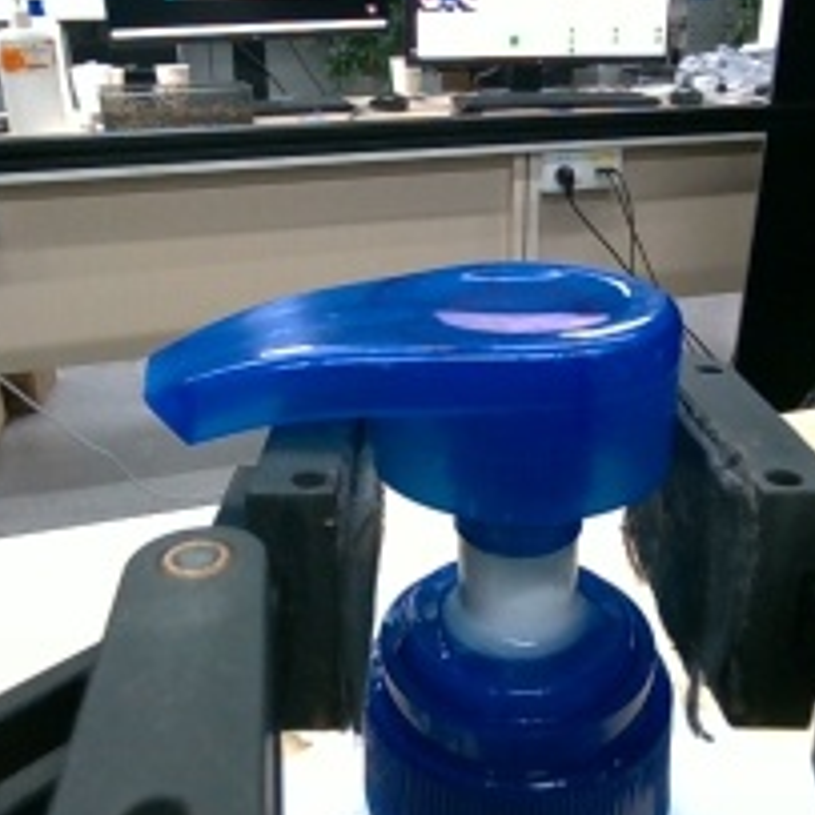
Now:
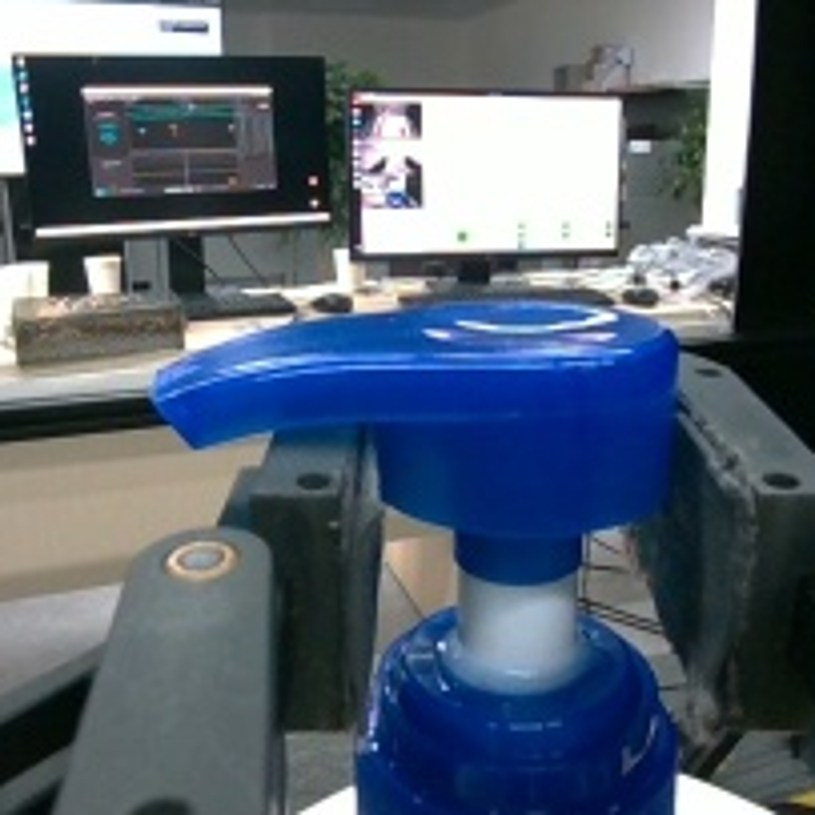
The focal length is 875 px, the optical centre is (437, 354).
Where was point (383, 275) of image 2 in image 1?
[436, 84]
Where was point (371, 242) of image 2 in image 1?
[426, 46]
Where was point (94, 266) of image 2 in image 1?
[164, 72]
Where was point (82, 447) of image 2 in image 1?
[165, 224]
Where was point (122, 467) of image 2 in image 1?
[201, 244]
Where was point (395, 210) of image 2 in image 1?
[449, 14]
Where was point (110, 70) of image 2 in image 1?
out of view
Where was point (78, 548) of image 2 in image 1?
[164, 317]
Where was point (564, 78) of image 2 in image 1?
out of view
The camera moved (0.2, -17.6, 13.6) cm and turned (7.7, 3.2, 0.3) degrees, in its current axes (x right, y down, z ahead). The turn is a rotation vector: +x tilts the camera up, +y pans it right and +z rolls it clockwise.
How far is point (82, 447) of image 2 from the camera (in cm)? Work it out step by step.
In image 1: (165, 224)
Lens distortion: small
With the camera's turn undone = (165, 224) rotated by (-7.7, -3.2, -0.3) degrees = (113, 343)
Disparity in y = 343 − 447 = -104 px
Pixels from centre = 343 − 354 = -11 px
Depth = (focal length × move down − pixels from centre × move ahead) / disparity = (875 × (-17.6) − (-11) × 13.6) / (-104) = (-15400 − (-149.6)) / (-104) = -15250.4 / (-104) = 146.6 cm
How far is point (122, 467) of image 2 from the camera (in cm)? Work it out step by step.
In image 1: (201, 244)
Lens distortion: small
With the camera's turn undone = (201, 244) rotated by (-7.7, -3.2, -0.3) degrees = (149, 363)
Disparity in y = 363 − 467 = -104 px
Pixels from centre = 363 − 354 = 9 px
Depth = (focal length × move down − pixels from centre × move ahead) / disparity = (875 × (-17.6) − 9 × 13.6) / (-104) = (-15400 − 122.4) / (-104) = -15522.4 / (-104) = 149.3 cm
